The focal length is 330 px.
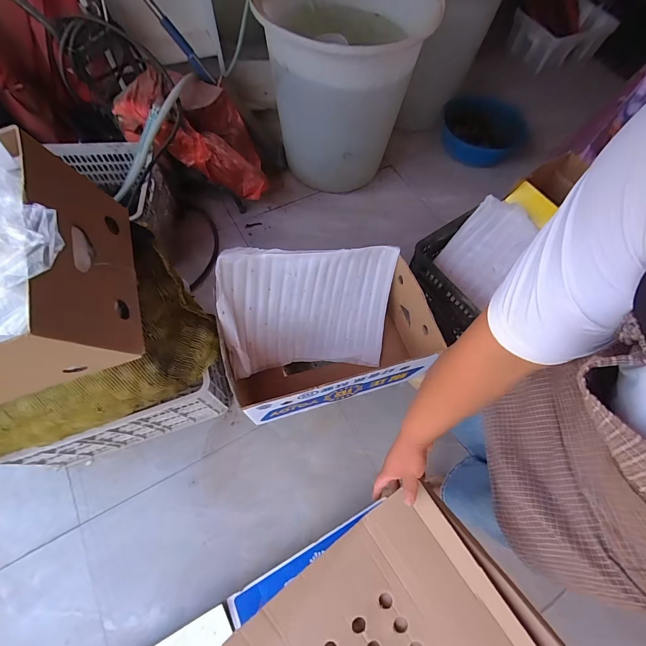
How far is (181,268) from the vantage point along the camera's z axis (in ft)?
5.017

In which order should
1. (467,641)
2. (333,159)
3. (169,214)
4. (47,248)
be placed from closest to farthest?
(47,248), (467,641), (169,214), (333,159)

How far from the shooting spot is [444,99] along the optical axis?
2.091 metres

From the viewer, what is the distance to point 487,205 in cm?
118.9

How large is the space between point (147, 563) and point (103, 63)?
235.6 cm

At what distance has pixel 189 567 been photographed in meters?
0.954

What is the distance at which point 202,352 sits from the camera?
2.739 feet

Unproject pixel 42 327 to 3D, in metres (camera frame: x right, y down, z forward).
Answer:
(-0.356, 0.006, 0.419)

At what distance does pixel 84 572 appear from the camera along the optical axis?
0.927 metres

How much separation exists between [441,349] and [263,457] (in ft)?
2.198

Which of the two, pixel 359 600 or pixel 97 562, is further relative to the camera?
pixel 97 562

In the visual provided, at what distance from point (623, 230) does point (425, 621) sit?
60.0cm

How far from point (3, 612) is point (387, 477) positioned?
45.00 inches

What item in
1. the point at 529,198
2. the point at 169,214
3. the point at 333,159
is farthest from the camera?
the point at 333,159

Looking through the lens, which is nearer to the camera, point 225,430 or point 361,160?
point 225,430

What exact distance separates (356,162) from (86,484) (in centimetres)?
191.7

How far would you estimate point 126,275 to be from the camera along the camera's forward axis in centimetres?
61.8

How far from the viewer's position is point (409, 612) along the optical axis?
20.08 inches

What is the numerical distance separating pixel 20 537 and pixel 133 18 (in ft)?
8.265

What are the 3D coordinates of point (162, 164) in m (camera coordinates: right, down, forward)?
(-0.736, -0.727, 1.518)

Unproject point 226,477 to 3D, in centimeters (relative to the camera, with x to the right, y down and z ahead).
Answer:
(-30.9, 49.3, 105.3)

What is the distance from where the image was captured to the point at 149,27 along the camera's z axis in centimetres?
196.6

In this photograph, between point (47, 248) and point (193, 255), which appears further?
point (193, 255)
